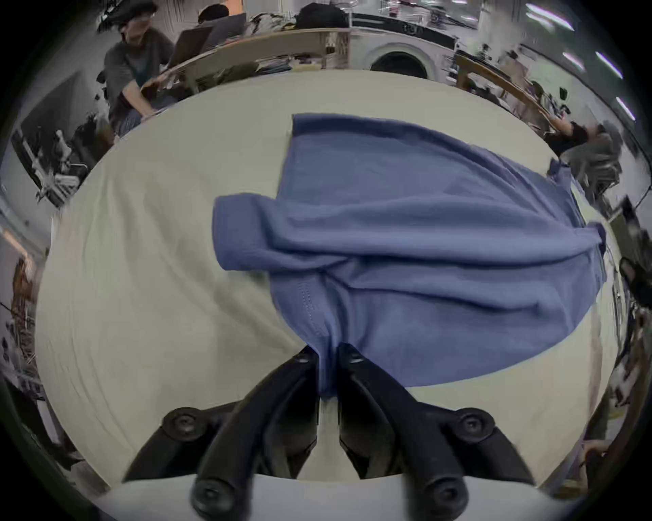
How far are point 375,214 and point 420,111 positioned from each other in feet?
1.017

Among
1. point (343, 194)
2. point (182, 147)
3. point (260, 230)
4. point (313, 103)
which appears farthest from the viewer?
point (313, 103)

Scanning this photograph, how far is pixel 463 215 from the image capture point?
13.6 cm

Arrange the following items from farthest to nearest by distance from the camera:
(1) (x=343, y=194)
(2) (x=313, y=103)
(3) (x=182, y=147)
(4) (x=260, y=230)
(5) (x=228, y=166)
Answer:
(2) (x=313, y=103) > (3) (x=182, y=147) > (5) (x=228, y=166) > (1) (x=343, y=194) > (4) (x=260, y=230)

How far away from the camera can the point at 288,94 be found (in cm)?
29.8

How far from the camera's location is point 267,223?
12.4 cm

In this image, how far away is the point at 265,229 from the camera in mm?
124

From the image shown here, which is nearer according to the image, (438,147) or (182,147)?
(438,147)

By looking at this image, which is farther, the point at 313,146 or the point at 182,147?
the point at 182,147

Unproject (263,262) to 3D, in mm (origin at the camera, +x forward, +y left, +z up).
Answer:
(119, 40, -1)

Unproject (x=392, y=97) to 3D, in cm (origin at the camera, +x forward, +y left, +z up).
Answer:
(29.2, -13.8, 34.2)

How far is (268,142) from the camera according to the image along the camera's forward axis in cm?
19.7

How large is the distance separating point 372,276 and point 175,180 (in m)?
0.243

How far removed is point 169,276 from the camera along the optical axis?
131 millimetres

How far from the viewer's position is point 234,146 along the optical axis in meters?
0.197

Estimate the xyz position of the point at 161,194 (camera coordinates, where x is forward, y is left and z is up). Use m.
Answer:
(0.164, 0.193, 0.078)

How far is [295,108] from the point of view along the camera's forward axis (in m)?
0.248

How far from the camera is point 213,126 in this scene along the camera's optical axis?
0.236 m

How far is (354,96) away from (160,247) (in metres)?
0.395

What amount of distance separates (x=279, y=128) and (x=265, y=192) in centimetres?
12.8

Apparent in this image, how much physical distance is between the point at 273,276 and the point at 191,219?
0.343 ft

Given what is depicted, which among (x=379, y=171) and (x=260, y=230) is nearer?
(x=260, y=230)

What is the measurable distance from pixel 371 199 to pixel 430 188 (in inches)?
2.41
